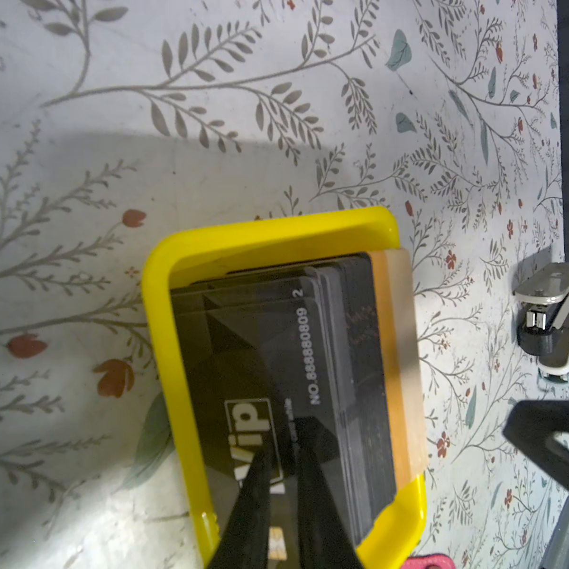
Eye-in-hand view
Question: How far is the stapler seen at (549, 336) displaced sideways from the gripper fingers in inches?
Answer: 10.1 right

Question: Ignoring left-right and up-down, how far ahead of the fingers along the approach axis is the stapler seen at (549, 336) in inches? Leave out the unit.
Answer: 7.4

